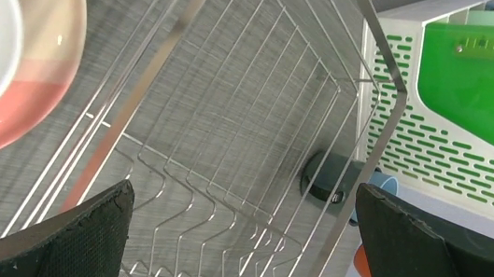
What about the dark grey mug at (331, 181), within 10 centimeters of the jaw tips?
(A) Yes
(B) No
B
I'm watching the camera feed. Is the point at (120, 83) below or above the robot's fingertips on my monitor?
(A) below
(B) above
B
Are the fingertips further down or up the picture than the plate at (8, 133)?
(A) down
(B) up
A
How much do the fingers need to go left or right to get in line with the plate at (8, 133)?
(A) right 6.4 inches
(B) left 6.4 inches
B
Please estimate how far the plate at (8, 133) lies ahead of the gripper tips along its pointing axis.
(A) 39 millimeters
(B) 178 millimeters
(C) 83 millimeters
C
